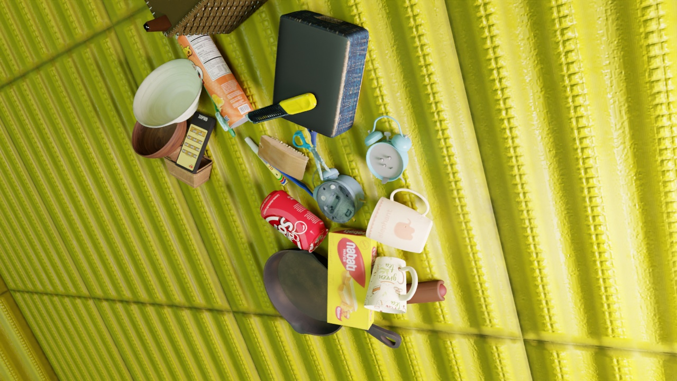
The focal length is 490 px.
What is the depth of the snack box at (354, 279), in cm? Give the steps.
Edges: (353, 229), (350, 327)
True size parallel to the image plane ≈ 20.1 cm
Size in the image = √((353 − 350)² + (327 − 229)²) = 98 px
Distance from the camera = focal length × true size ÷ size in the image = 490 × 20.1 ÷ 98 = 100.5 cm
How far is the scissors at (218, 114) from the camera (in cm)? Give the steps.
Edges: (209, 96), (235, 134)
True size parallel to the image plane ≈ 9.8 cm
Size in the image = √((235 − 209)² + (134 − 96)²) = 46 px
Distance from the camera = focal length × true size ÷ size in the image = 490 × 9.8 ÷ 46 = 104.4 cm
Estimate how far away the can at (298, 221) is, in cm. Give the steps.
Edges: (265, 197), (320, 243)
True size parallel to the image plane ≈ 15.3 cm
Size in the image = √((320 − 265)² + (243 − 197)²) = 72 px
Distance from the camera = focal length × true size ÷ size in the image = 490 × 15.3 ÷ 72 = 104.1 cm
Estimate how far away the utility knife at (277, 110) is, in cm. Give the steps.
Edges: (247, 118), (316, 98)
True size parallel to the image plane ≈ 12.8 cm
Size in the image = √((316 − 247)² + (118 − 98)²) = 72 px
Distance from the camera = focal length × true size ÷ size in the image = 490 × 12.8 ÷ 72 = 87.1 cm
